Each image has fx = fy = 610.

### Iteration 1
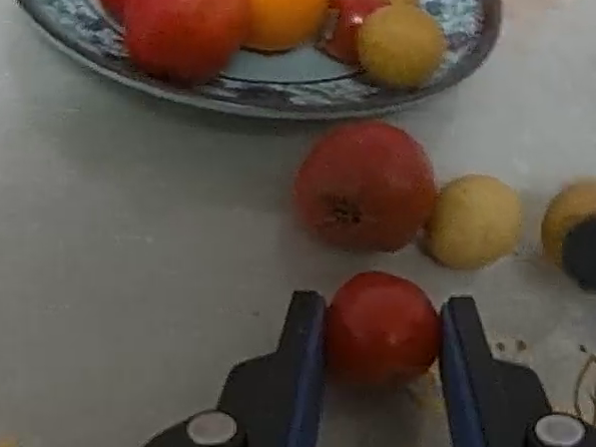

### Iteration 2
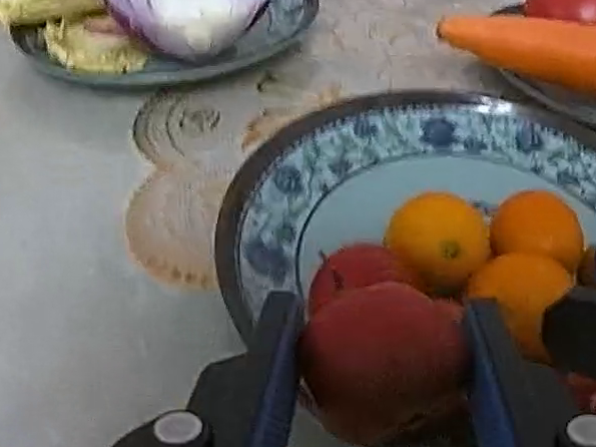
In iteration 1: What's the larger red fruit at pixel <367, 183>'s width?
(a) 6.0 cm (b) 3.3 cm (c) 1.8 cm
(b)
